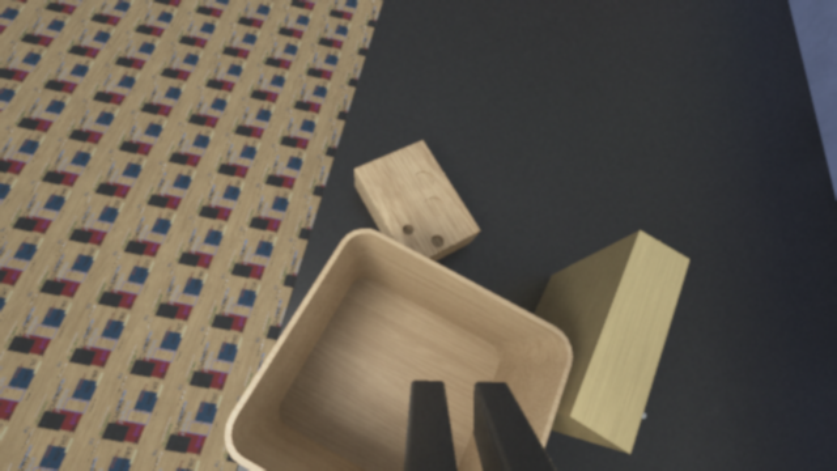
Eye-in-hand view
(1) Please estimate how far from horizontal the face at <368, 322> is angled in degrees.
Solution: 0 degrees
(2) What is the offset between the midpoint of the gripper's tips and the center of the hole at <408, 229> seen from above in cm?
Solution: 19 cm
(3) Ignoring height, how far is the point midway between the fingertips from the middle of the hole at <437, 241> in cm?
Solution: 18 cm
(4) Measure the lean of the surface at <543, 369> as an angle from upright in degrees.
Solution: 0 degrees
